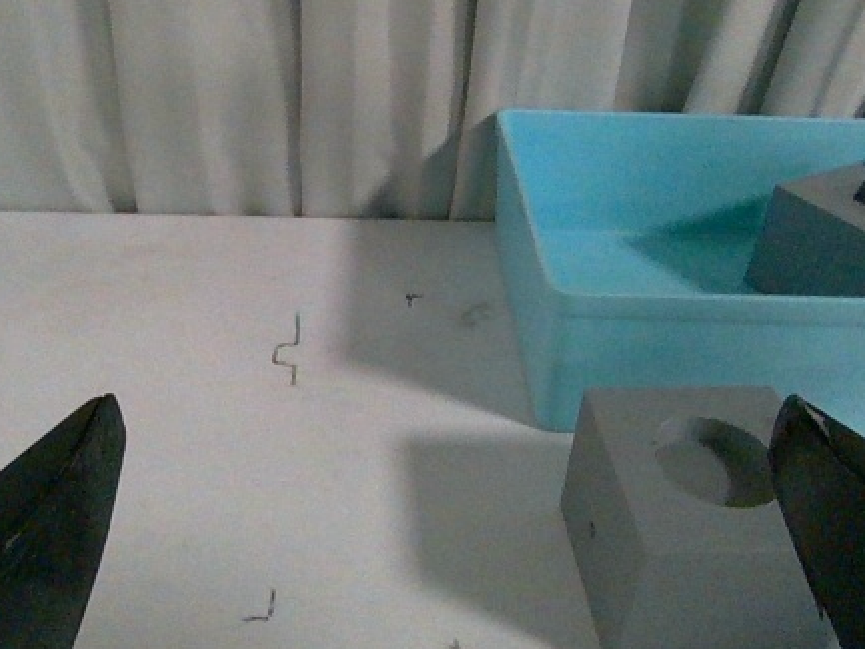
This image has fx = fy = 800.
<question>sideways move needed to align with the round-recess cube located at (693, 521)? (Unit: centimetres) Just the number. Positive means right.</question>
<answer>+12</answer>
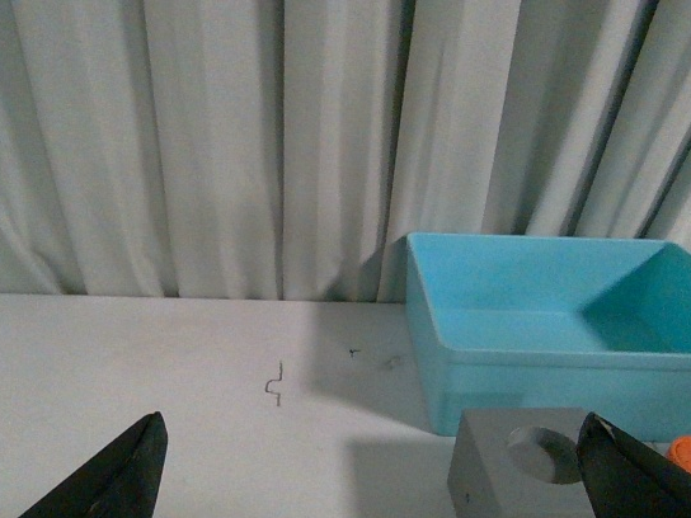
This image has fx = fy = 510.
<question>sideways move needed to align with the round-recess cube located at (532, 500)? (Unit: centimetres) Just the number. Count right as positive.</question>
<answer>+12</answer>
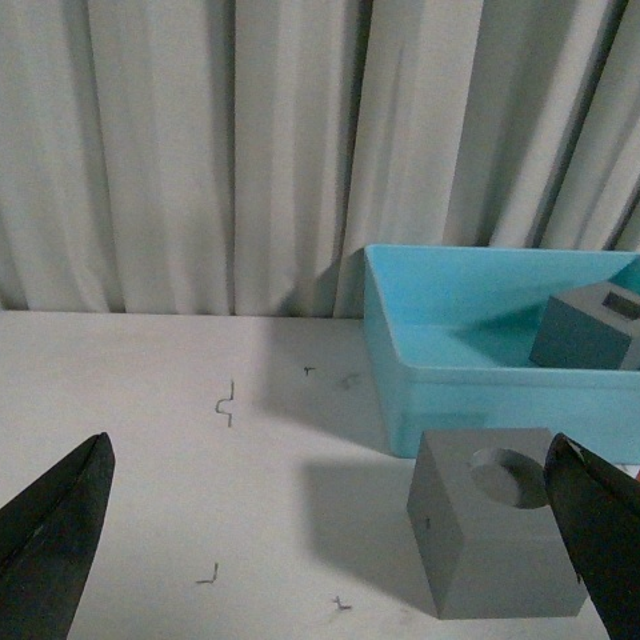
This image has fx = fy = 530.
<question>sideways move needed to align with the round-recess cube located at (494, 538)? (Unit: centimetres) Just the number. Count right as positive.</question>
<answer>+12</answer>
